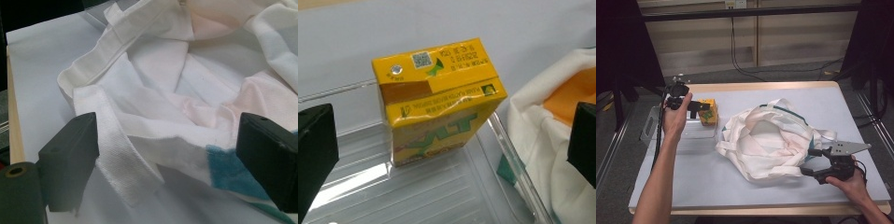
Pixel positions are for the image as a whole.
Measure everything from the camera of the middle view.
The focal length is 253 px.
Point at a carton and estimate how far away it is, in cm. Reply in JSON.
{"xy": [437, 99], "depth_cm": 13.2}
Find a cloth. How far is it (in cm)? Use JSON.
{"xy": [588, 84], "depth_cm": 24.4}
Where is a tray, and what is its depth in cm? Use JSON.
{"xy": [424, 201], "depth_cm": 21.4}
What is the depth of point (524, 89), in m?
0.233
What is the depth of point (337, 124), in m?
0.231
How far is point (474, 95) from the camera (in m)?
0.135
